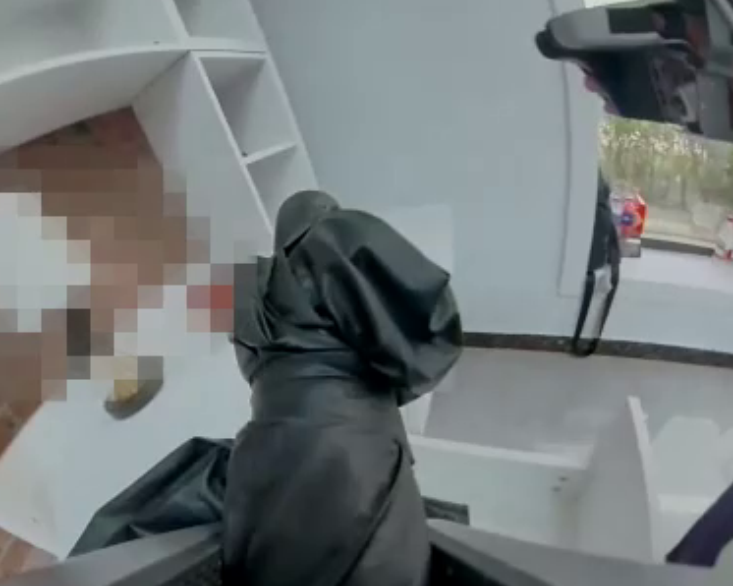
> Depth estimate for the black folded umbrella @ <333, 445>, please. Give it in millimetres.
71 millimeters.
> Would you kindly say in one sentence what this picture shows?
It shows a close view of a bunched black item in a room with white shelving, a pale wall and a window.
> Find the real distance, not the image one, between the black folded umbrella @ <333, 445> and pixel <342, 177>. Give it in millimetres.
1251 millimeters.
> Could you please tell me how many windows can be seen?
One window.
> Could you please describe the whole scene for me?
A bunched, shiny black item fills the middle of the view, in front of a pale wall and white shelving. A window on the right shows greenery outside, with a red item near it and a black strap-like loop hanging beside it. Part of the left side is pixelated, and a grey and black device is partly visible at the top right.
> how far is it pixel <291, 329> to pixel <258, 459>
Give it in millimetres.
40 millimeters.
